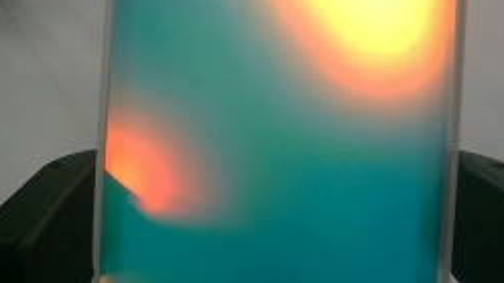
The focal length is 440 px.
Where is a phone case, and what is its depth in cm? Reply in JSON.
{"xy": [279, 141], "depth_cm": 7.9}
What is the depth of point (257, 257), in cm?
8.0
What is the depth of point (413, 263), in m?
0.079
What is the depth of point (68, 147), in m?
0.261
